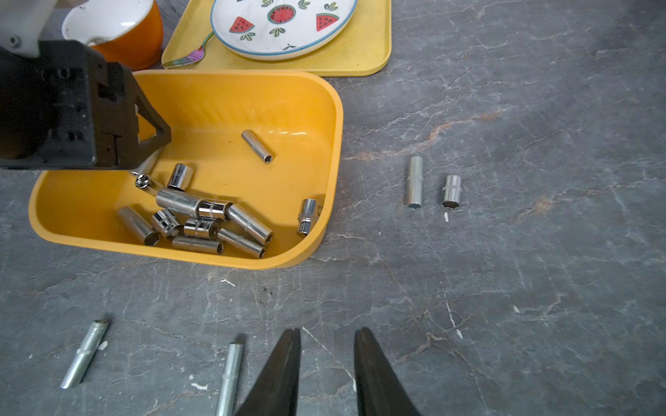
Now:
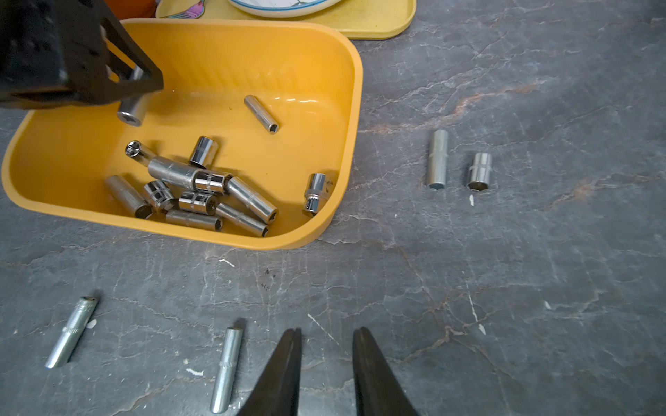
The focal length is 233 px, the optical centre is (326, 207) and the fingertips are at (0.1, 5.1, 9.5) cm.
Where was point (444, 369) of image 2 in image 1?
[427, 372]
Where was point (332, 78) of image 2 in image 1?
[318, 114]
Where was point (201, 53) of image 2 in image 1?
[203, 97]
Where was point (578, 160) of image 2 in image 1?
[538, 178]
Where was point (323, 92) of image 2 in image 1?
[311, 125]
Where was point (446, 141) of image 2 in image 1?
[421, 166]
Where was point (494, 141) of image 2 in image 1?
[464, 163]
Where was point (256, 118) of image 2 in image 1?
[252, 150]
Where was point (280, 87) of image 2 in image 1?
[273, 122]
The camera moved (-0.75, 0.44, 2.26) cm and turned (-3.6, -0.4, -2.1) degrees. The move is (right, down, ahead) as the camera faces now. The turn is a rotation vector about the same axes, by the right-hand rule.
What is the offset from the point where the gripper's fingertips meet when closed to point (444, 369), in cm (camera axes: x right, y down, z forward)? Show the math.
Match in image 1: (427, 372)
Lens distortion: small
With the camera's turn undone = (427, 372) rotated by (3.6, 0.4, 2.1) degrees = (419, 355)
Disparity in x = 419 - 444 = -25 px
Pixels from centre = 419 - 326 = 93 px
Depth = (focal length * move right - pixels from centre * move ahead) / disparity = (233 * (-0.75) - 93 * 2.26) / (-25) = (-174.75 - 210.18) / (-25) = -384.93 / (-25) = 15.4 cm
Right of the camera: about 7.9 cm
Down from the camera: about 10.0 cm
From the fingertips = (right, down, depth) - fingertips = (7.9, 10.0, 15.4) - (0.1, 5.1, 9.5) = (7.8, 4.9, 5.9) cm
Is that point where the fingertips would close? no
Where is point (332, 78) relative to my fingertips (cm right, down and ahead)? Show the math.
Match in image 1: (318, 114)
Lens distortion: small
With the camera's turn undone = (318, 114) rotated by (3.6, 0.4, 2.1) degrees = (323, 96)
Disparity in y = 96 - 78 = 18 px
Pixels from centre = 96 - 207 = -111 px
Depth = (focal length * move down - pixels from centre * move ahead) / disparity = (233 * 0.44 - (-111) * 2.26) / 18 = (102.52 - (-250.86)) / 18 = 353.38 / 18 = 19.6 cm
Right of the camera: about 0.5 cm
Down from the camera: about -10.1 cm
From the fingertips = (right, down, depth) - fingertips = (0.5, -10.1, 19.6) - (0.1, 5.1, 9.5) = (0.4, -15.2, 10.1) cm
Is that point where the fingertips would close? no
